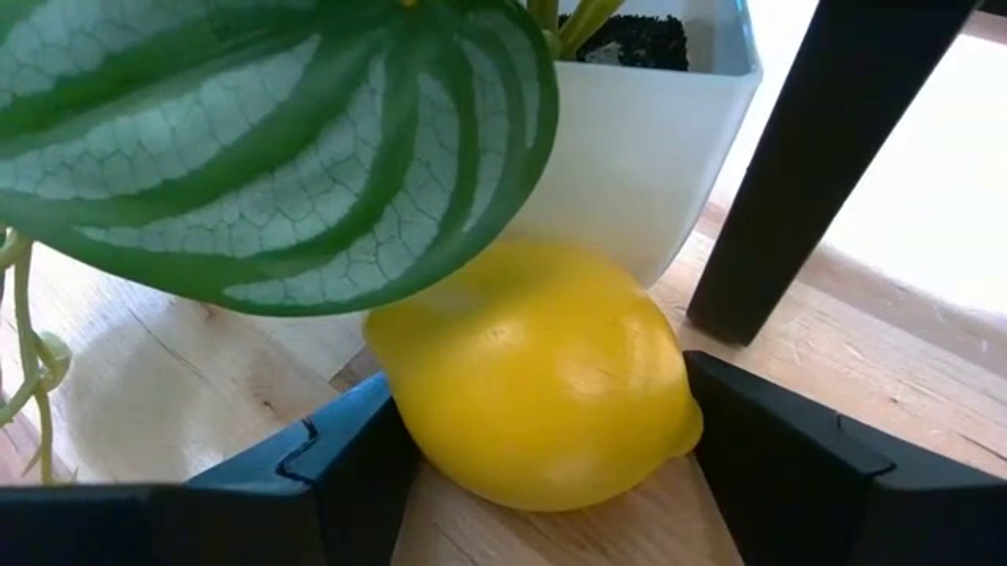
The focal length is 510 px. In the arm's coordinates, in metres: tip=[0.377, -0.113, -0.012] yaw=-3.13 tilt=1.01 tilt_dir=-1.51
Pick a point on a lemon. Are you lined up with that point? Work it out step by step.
Lemon: pixel (535, 378)
Spot straight below the gripper: (562, 368)
Error right in the picture ≈ -0.005 m
Error up in the picture ≈ -0.017 m
Picture right, in the arm's axes = (cos(yaw), sin(yaw)) = (cos(-3.13), sin(-3.13)) = (-1.000, -0.012)
Picture up, in the arm's axes = (-sin(yaw), cos(yaw)) = (0.012, -1.000)
Move = error right × picture right + error up × picture up = -0.005 × (-1.000, -0.012) + (-0.017) × (0.012, -1.000) = (0.005, 0.017) m
Target = tip + move = (0.377, -0.113) + (0.005, 0.017) = (0.382, -0.096) m
Length of the move = √(0.005² + 0.017²) = 0.018 m
Lined up (within 0.02 m)? 0.018 < 0.02, so yes
